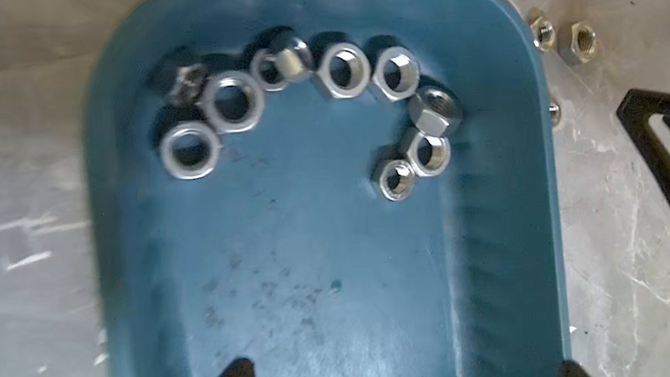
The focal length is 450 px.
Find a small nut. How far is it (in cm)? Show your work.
Position in the image: (422, 149)
Edges: (398, 146), (448, 162)
Size in pixels = √((448 − 398)² + (162 − 146)²) = 52 px
Physical size ≈ 2.8 cm
Depth = focal length × physical size / size in pixels = 450 × 2.8 / 52 = 24.2 cm
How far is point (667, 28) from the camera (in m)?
0.341
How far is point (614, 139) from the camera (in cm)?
31.1
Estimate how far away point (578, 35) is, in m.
0.289
